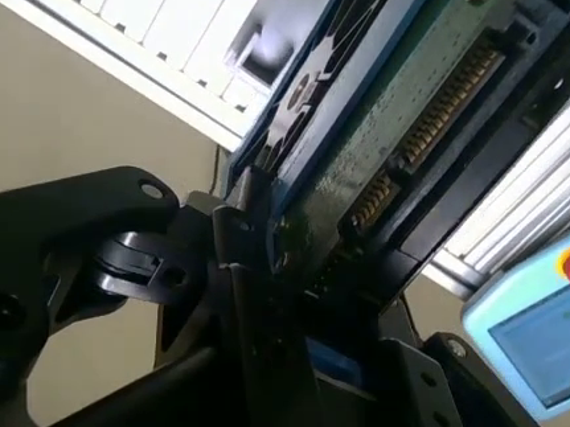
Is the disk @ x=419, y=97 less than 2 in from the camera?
No.

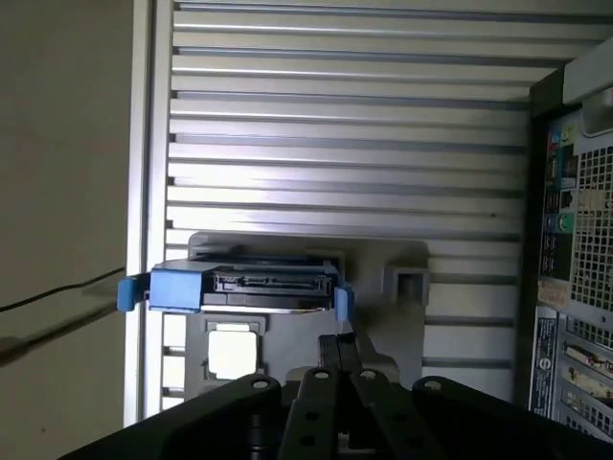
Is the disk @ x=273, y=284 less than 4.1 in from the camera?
No.

